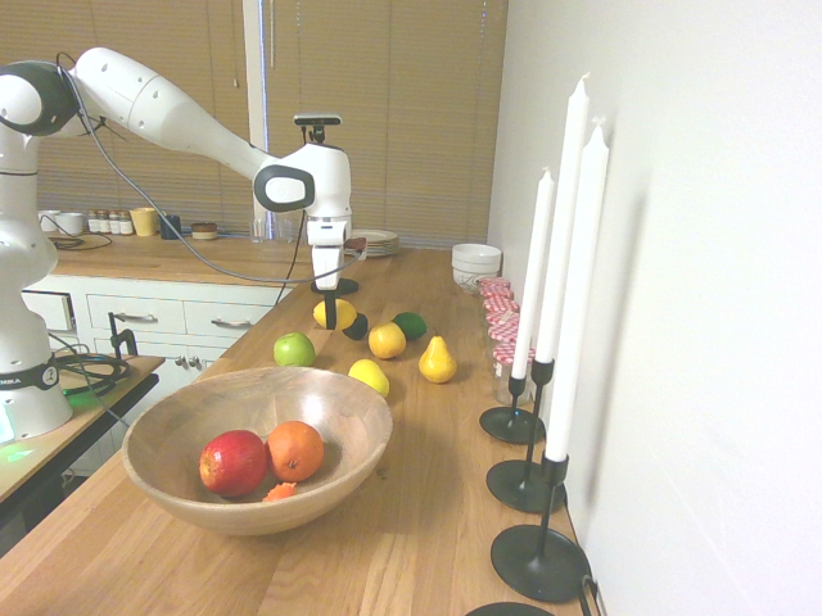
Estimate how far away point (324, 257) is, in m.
0.895
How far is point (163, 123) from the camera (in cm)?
83.0
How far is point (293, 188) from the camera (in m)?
0.886
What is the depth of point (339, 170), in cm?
90.8
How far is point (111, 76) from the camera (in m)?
0.796
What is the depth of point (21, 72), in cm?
73.9
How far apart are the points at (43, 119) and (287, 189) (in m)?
0.372
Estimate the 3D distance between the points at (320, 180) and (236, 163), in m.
0.197
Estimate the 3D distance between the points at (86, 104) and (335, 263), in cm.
47.3
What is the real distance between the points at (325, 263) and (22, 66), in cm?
53.1
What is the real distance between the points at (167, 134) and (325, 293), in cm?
38.1
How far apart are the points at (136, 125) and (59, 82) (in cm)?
11.3
